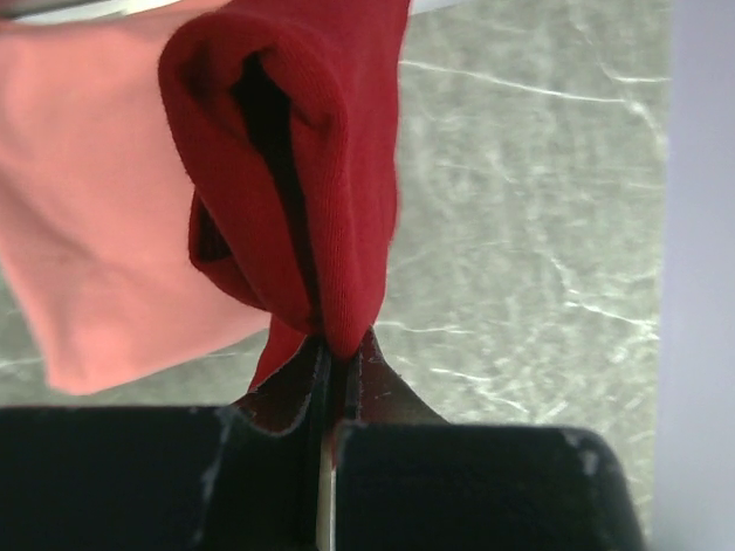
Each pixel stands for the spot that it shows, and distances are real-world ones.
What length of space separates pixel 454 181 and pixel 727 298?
0.367 metres

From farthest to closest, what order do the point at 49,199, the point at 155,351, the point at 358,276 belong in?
1. the point at 155,351
2. the point at 49,199
3. the point at 358,276

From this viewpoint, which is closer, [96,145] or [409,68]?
[96,145]

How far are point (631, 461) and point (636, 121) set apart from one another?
1.671 feet

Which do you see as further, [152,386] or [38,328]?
[152,386]

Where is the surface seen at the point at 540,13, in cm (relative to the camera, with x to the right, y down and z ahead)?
(14.7, -22.3, 38.6)

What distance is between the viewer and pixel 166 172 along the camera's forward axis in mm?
283

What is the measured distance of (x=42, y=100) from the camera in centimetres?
24.2

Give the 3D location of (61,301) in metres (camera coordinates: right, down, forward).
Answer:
(-0.186, 0.016, 0.276)

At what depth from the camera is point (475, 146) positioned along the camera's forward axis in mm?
400

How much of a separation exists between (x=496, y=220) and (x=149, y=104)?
12.03 inches

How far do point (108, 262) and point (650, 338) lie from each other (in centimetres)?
63.8

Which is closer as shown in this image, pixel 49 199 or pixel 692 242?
pixel 49 199

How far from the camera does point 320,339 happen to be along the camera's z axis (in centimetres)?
12.1

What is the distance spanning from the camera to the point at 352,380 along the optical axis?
0.095 m

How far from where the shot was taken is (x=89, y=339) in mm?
286

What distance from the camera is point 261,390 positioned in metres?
0.088

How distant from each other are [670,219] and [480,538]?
624 mm

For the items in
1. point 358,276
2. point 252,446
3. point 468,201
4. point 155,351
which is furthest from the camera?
point 468,201

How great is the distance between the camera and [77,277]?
27.7cm

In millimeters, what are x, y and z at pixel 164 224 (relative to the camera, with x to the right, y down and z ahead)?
(-130, -33, 291)

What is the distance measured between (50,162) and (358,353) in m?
0.241

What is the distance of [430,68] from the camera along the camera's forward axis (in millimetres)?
360
